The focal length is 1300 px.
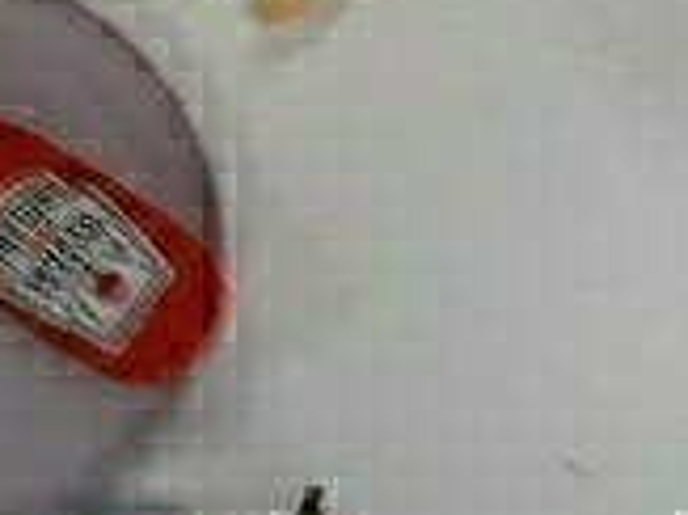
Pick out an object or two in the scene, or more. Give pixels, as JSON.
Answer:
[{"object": "red ketchup bottle", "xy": [14, 225]}]

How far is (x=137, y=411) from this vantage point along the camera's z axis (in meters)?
0.565

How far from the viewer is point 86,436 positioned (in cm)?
56.2

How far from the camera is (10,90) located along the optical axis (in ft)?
1.854

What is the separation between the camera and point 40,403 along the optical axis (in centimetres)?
56.1

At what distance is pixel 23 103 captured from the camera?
56.5 cm
